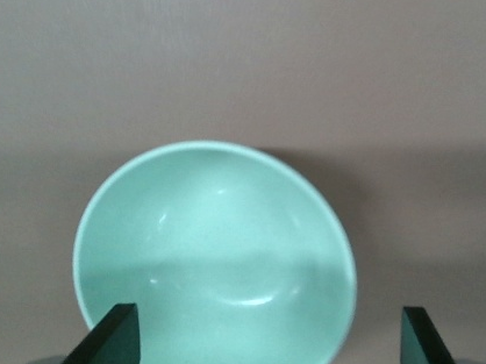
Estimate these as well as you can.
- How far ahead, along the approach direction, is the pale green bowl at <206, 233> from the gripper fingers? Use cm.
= 9
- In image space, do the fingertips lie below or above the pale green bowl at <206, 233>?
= below
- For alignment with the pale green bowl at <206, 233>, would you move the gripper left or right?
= left
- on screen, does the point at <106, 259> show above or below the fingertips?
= above
